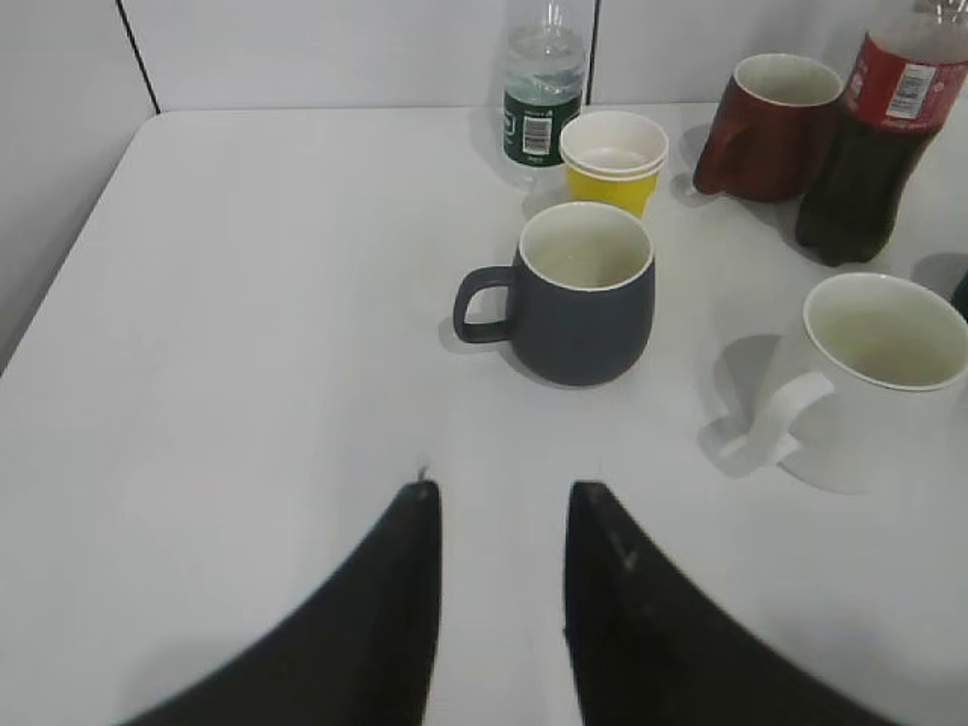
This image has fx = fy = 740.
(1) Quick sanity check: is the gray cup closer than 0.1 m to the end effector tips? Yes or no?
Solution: No
